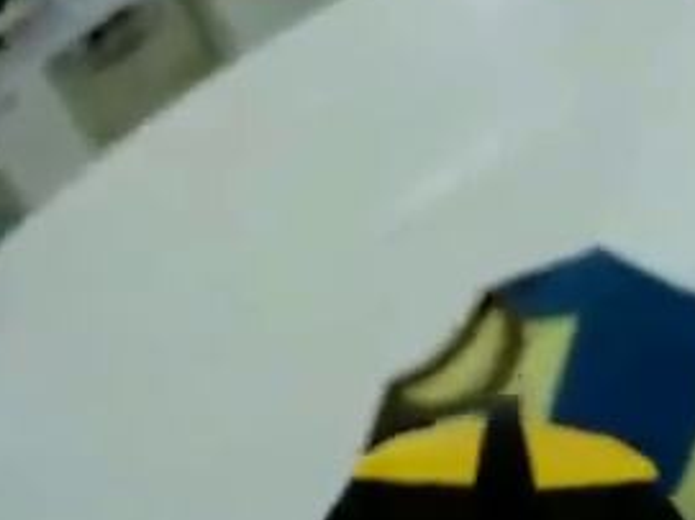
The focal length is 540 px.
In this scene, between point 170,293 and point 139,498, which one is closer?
point 139,498

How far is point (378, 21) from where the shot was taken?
90.8 cm

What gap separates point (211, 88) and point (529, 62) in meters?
0.57

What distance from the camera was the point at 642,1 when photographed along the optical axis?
2.275ft

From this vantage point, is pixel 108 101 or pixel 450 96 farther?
pixel 108 101

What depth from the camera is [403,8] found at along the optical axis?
91.3 centimetres

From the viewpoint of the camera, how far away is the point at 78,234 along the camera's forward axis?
2.640 ft

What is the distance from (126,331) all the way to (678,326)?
584 mm

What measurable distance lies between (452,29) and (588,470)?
2.756ft

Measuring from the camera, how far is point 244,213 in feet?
2.23

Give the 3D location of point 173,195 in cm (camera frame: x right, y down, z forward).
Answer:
(-25.7, -8.5, 76.5)

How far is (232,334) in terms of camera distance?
1.840ft

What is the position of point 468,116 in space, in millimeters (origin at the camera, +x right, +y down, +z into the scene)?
(147, -178, 650)

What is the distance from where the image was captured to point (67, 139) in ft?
6.86

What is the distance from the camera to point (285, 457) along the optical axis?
17.73 inches

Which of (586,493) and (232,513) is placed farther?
(232,513)

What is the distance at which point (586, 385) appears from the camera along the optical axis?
0.38 m

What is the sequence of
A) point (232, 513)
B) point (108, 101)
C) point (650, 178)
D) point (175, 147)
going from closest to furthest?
point (232, 513) < point (650, 178) < point (175, 147) < point (108, 101)

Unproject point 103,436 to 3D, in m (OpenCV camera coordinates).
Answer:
(-0.276, 0.193, 0.535)

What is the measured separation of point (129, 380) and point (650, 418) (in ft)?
1.69

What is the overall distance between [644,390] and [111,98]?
3.54 m

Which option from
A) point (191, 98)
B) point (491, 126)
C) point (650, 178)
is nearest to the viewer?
point (650, 178)

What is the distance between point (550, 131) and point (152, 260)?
0.52 metres
